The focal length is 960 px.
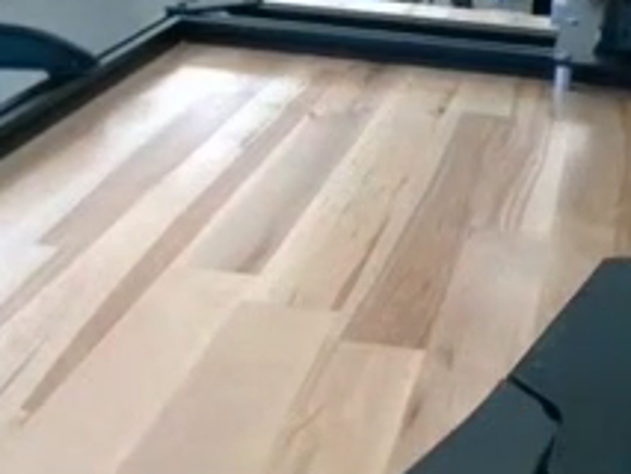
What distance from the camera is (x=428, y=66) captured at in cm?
75.4

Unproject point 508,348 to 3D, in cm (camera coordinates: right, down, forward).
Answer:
(8.2, 4.8, 41.3)

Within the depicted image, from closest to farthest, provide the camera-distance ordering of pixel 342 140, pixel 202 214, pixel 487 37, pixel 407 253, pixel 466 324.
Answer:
pixel 466 324, pixel 407 253, pixel 202 214, pixel 342 140, pixel 487 37

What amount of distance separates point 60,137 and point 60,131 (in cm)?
1.1

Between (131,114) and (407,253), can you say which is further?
(131,114)

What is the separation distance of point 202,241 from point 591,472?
448 mm

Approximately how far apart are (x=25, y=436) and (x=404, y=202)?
227 millimetres

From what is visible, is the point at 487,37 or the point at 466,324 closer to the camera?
the point at 466,324

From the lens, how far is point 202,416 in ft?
1.274

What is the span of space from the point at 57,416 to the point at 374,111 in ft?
1.120

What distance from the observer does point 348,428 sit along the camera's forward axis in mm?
374

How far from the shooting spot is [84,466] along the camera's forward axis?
371 mm

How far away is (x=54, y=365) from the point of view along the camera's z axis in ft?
1.384

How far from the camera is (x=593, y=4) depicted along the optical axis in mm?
770

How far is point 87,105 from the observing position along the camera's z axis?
67.2 centimetres

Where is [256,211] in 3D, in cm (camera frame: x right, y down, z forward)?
(-2.8, -1.4, 52.7)

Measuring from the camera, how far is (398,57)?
768 millimetres

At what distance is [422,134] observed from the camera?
63.2cm

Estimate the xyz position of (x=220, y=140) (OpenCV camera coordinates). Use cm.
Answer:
(-5.4, -6.0, 62.0)

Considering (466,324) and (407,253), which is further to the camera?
(407,253)

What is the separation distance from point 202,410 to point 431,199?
0.665 ft

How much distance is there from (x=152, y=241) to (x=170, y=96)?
8.28 inches

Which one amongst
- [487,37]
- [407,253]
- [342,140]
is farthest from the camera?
[487,37]
